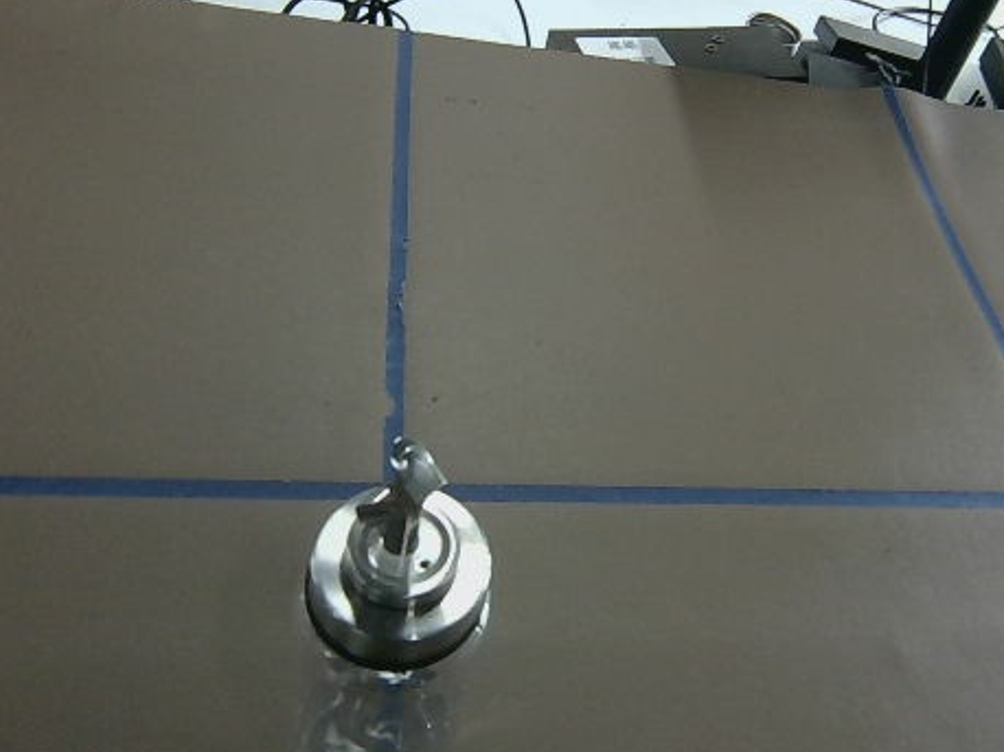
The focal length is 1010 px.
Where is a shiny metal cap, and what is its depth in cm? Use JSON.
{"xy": [402, 560], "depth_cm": 28.1}
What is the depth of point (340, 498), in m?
0.485
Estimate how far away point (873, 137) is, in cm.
81.9
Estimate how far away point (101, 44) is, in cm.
66.0
